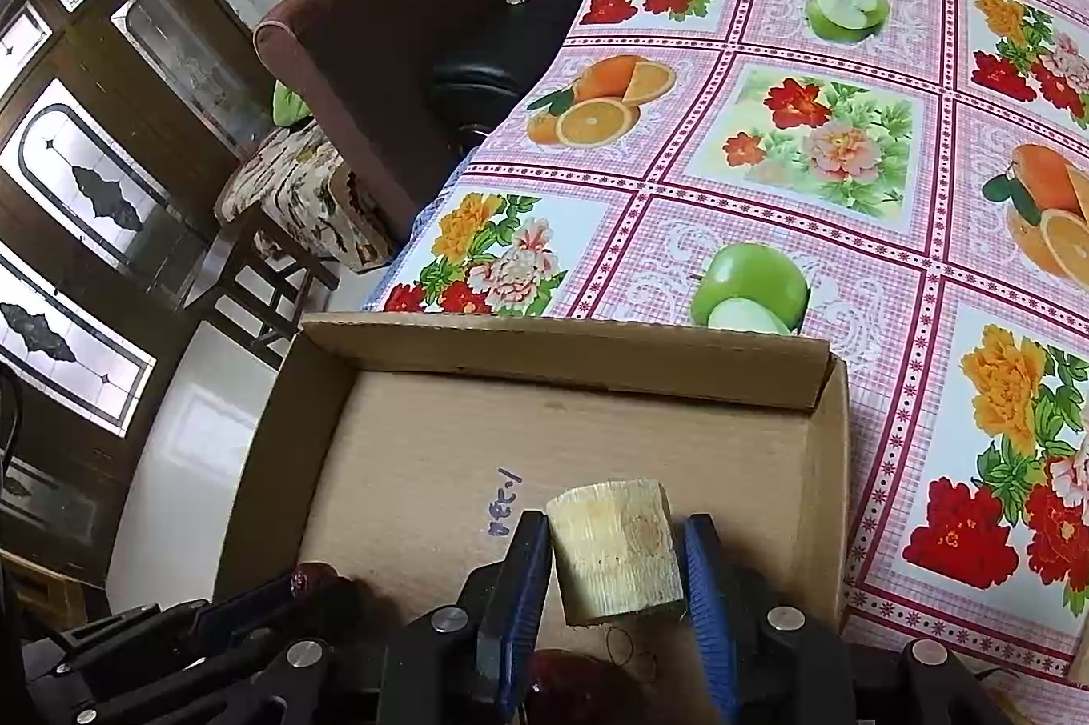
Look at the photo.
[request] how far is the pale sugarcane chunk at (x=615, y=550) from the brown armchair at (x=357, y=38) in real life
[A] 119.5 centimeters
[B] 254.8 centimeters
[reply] A
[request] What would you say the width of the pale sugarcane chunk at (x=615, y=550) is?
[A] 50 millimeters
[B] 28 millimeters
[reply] B
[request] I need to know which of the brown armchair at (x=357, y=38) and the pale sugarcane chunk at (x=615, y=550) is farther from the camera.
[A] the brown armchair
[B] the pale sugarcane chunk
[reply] A
